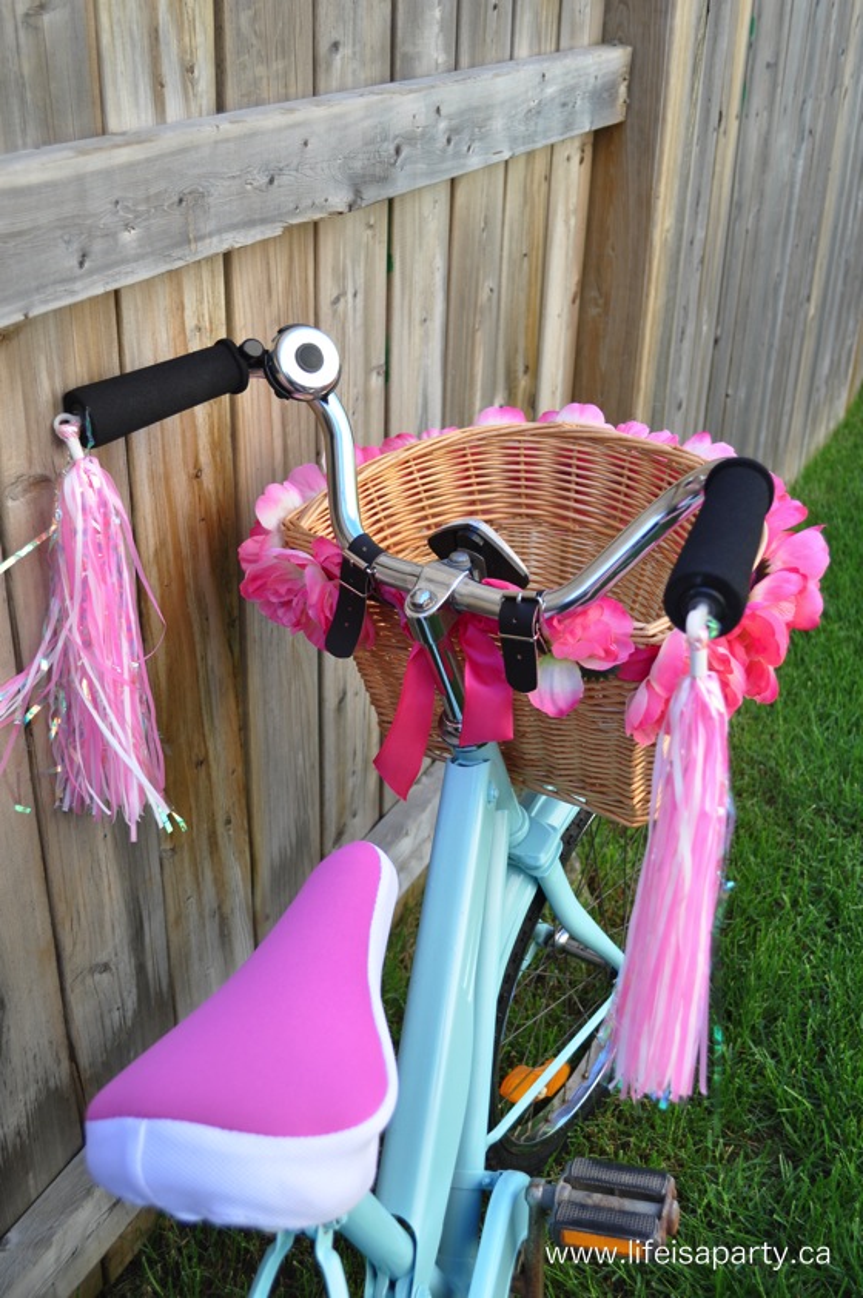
[INFO] depth to the black handlebar grip at [157, 390]: 122 centimeters
[INFO] depth at the pink ribbon bow: 125 centimeters
[INFO] spatial distance the pink ribbon bow at [421, 704] to the wicker basket at [555, 544]: 36 centimeters
[INFO] the pink streamer tassel at [677, 904] camera range: 106 centimeters
[INFO] nearer to lens (pixel [228, 625] / pixel [831, 876]): Pixel [228, 625]
